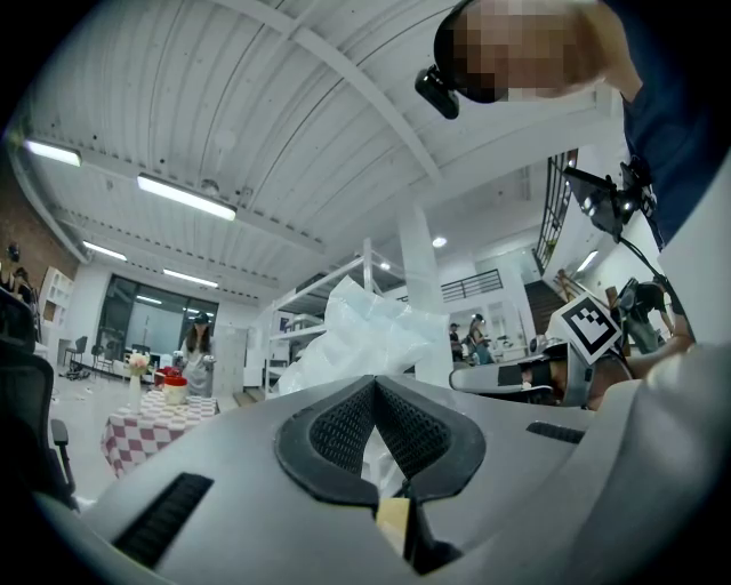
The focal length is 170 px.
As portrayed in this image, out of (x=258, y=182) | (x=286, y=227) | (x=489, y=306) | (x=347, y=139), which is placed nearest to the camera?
(x=347, y=139)

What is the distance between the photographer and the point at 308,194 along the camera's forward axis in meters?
1.82

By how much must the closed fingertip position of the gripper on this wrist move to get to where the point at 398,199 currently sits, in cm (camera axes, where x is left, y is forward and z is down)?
(-30.1, 172.6, -110.6)

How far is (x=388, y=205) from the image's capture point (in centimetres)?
195.3

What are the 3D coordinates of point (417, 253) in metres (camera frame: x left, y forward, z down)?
(-0.414, 1.493, -0.338)

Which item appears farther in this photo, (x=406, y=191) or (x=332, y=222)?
(x=332, y=222)

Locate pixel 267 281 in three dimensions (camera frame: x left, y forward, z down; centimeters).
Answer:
(246.5, 375.9, -21.9)

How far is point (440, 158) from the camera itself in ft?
4.68

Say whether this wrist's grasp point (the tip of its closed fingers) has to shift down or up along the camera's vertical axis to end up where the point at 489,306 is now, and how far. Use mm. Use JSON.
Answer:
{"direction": "down", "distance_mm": 573}

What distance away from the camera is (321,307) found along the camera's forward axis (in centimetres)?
234.8

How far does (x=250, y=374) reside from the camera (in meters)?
3.93

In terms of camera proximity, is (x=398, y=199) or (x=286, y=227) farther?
(x=286, y=227)

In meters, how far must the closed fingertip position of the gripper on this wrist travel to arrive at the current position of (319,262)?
2.97

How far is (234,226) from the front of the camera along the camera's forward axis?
2.10 meters

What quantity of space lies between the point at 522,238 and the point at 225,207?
8.79 m

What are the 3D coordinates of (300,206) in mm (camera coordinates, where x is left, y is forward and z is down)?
(887, 1968, -1072)

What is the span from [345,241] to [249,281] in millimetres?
2675

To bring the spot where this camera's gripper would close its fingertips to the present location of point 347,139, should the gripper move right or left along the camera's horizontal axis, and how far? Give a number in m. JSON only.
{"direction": "left", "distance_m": 0.219}

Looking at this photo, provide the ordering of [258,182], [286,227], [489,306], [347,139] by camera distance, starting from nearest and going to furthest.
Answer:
[347,139]
[258,182]
[286,227]
[489,306]

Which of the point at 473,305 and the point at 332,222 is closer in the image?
the point at 332,222

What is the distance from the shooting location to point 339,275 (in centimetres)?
141.9

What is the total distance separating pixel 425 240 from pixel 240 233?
2692 millimetres

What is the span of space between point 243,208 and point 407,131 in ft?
6.86

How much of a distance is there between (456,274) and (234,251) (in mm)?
7648

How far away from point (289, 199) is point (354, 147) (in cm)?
99.6

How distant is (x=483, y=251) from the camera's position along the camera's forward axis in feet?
21.39

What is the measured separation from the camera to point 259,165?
135.4 centimetres
